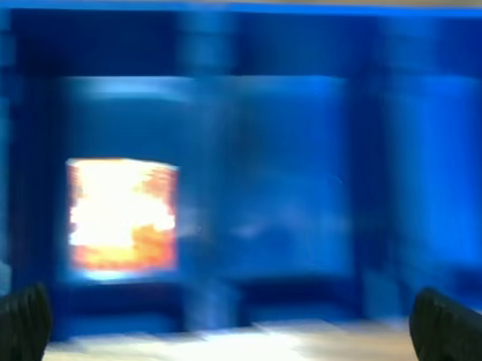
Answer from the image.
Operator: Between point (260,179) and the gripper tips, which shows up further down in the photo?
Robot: In the photo, the gripper tips appear further down.
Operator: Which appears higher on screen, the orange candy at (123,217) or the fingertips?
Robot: The orange candy at (123,217) is higher in the picture.
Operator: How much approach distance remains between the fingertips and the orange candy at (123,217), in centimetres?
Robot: 11.4 centimetres from the fingertips.
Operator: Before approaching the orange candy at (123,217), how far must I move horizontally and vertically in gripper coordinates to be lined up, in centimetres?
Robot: The gripper should go 6.7 centimetres left and 5.0 centimetres down.
